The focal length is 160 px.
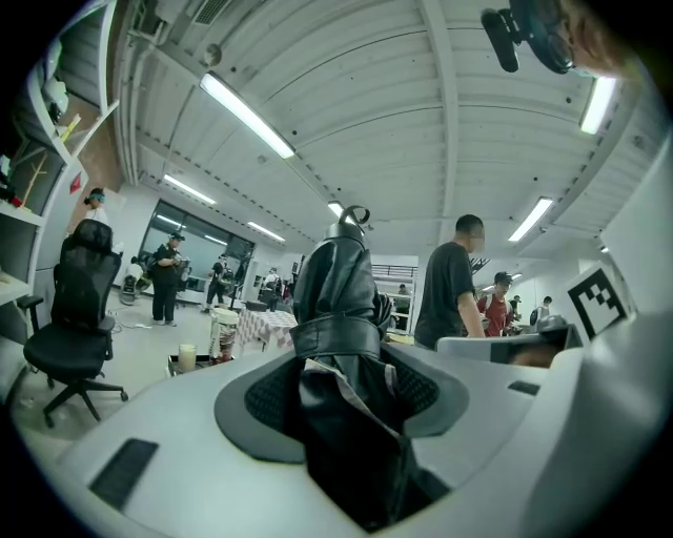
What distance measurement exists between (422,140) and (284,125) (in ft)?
5.217

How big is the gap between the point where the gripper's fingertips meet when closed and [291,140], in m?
2.369

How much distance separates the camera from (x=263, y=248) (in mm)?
4650

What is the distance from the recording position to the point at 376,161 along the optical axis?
5.943ft

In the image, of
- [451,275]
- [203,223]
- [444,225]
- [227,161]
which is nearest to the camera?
[451,275]

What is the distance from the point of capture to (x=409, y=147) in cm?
149.9

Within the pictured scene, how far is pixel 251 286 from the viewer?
4.494 metres

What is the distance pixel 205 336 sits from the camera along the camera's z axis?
6.674ft

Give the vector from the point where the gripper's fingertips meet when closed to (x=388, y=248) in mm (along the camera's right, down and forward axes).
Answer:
(1371, -583, 4199)

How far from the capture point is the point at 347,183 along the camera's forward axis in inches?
92.29

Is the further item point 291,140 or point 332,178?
point 332,178

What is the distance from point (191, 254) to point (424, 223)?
605.2cm

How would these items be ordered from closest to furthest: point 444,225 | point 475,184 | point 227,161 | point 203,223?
point 475,184
point 227,161
point 444,225
point 203,223

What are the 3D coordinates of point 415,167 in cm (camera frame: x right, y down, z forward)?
(99.8, -130.3, 175.4)

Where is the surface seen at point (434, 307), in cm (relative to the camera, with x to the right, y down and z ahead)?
(57.5, 24.1, 85.9)

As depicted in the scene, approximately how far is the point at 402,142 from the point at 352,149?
601 millimetres

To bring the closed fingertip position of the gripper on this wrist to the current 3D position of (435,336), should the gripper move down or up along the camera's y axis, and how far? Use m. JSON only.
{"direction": "down", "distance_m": 0.362}

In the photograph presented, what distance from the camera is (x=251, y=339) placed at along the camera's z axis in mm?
1308

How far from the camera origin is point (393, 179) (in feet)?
6.742

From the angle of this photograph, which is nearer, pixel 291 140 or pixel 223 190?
pixel 291 140

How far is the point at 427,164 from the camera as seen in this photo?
1.652m

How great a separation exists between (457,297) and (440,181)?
1.924 meters

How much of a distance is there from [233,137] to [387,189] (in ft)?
7.858

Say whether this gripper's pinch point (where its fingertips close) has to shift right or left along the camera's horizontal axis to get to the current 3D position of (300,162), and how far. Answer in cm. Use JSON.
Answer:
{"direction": "left", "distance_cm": 56.2}

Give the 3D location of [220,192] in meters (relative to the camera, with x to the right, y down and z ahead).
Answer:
(-2.502, -1.577, 2.713)

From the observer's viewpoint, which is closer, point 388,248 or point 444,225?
point 444,225

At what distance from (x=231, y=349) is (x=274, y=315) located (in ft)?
4.140
